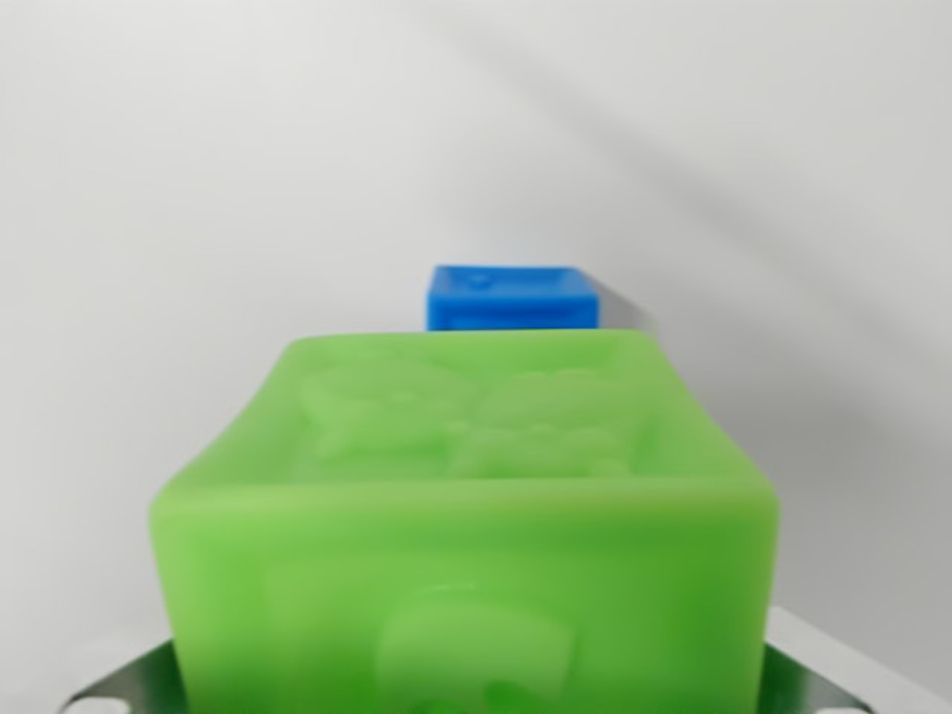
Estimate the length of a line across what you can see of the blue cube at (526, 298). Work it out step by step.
Real size ≈ 5.1 cm
Edge pixels: (429, 298), (597, 298)
Apparent size = 597 − 429 = 168 px
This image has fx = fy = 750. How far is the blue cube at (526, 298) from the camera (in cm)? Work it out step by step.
Distance = focal length × real size / apparent size = 750 × 5.1 / 168 = 22.8 cm
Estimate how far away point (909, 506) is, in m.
0.301
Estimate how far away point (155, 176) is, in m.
0.266
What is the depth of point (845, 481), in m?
0.298
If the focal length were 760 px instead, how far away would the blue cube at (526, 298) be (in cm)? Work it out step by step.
Distance = focal length × real size / apparent size = 760 × 5.1 / 168 = 23.1 cm
